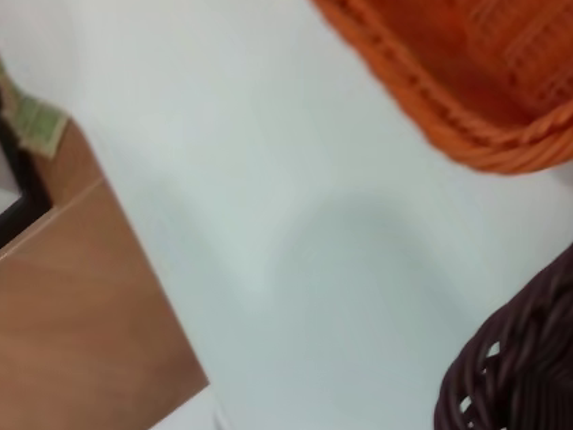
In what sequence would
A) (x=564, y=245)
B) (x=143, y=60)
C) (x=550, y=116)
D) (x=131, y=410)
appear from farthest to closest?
(x=131, y=410) → (x=143, y=60) → (x=564, y=245) → (x=550, y=116)

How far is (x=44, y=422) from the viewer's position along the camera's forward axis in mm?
1432

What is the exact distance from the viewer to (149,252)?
1.330 ft

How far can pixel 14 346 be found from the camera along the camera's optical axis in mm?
1502

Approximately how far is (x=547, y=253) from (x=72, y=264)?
1265mm

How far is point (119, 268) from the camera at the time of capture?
144.0cm

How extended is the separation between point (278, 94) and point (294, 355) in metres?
0.124

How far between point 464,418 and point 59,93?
30.7 centimetres

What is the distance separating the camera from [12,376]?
148.7 centimetres

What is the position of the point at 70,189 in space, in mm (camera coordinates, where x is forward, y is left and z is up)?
(1531, 389, 44)

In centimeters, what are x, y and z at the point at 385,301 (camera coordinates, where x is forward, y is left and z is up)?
(34.4, -4.2, -3.6)

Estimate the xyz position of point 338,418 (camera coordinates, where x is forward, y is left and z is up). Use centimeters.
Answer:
(34.0, -2.1, -8.5)

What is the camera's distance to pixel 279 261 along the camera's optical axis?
0.371 meters

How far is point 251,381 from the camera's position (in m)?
0.363

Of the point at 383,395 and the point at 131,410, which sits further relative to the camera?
the point at 131,410

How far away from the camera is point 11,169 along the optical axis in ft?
5.075

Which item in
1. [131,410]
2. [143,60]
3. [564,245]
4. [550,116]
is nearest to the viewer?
[550,116]

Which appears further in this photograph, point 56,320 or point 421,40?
point 56,320

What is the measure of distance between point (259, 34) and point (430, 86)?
16.3 centimetres

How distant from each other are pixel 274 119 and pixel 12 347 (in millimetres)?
1242

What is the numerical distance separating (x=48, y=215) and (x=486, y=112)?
4.486 feet

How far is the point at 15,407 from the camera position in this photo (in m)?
1.467
